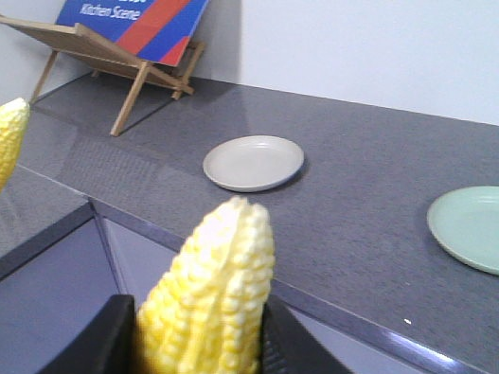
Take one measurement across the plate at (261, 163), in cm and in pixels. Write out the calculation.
Real size ≈ 19.7 cm
Edges: (204, 163), (302, 163)
Apparent size = 302 - 204 = 98 px
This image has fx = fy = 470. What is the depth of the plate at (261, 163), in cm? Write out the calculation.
Distance from the camera = focal length × real size / apparent size = 470 × 19.7 / 98 = 94.5 cm
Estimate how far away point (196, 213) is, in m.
0.846
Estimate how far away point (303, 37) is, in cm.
113.2
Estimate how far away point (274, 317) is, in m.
0.104
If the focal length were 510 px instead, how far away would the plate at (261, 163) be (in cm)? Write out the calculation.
Distance from the camera = focal length × real size / apparent size = 510 × 19.7 / 98 = 102.5 cm
